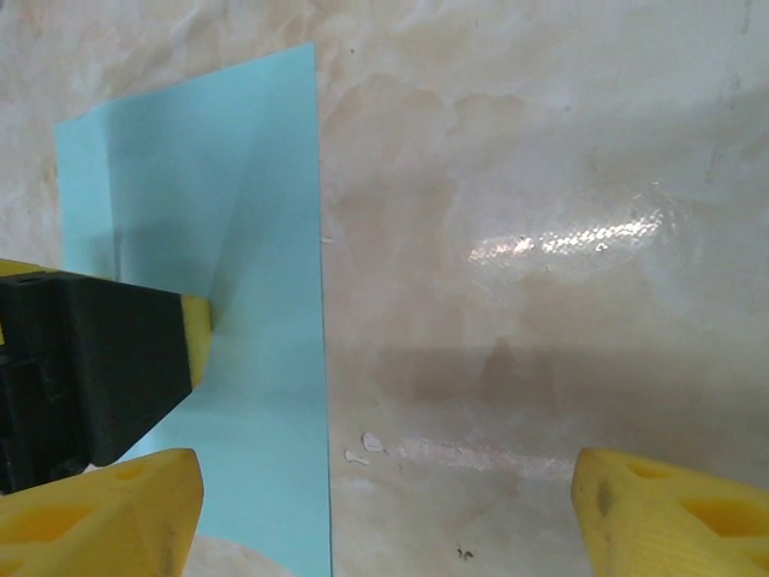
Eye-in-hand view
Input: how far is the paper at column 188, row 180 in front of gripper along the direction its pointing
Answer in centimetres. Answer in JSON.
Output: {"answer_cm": 12.9}
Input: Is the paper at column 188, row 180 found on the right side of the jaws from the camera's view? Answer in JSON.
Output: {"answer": false}
